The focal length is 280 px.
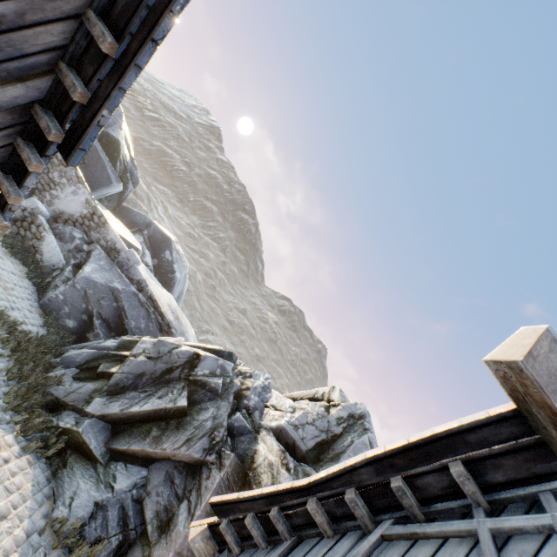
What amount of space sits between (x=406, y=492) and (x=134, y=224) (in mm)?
23757

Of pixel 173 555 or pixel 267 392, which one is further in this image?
pixel 267 392

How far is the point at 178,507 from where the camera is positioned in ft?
20.8

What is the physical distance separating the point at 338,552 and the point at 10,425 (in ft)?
22.5

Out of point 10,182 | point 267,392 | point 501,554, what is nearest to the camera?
point 501,554

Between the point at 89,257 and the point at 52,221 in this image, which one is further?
the point at 52,221

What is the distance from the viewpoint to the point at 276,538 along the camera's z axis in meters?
2.60

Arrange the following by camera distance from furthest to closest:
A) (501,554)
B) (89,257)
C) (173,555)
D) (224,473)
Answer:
(89,257)
(224,473)
(173,555)
(501,554)

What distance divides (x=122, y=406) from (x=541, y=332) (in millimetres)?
8190

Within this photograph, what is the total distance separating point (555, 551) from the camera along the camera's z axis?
1424mm

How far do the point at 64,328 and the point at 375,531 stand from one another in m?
11.0

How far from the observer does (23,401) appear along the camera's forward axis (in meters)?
6.04

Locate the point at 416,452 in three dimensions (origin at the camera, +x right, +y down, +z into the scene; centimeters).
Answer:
(99, 125, 200)

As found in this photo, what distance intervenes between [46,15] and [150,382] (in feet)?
26.0

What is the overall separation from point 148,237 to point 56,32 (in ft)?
70.8

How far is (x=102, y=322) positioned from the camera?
10359 mm

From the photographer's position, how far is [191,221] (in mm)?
76625

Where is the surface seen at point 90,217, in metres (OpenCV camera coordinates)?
(-8.22, -2.68, 12.15)

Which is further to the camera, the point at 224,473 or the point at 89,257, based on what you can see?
the point at 89,257

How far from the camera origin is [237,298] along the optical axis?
76.1 metres

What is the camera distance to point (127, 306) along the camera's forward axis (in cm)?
1091

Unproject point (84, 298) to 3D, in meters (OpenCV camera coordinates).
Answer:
(-7.02, 0.74, 10.09)

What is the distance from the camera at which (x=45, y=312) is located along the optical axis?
933 cm
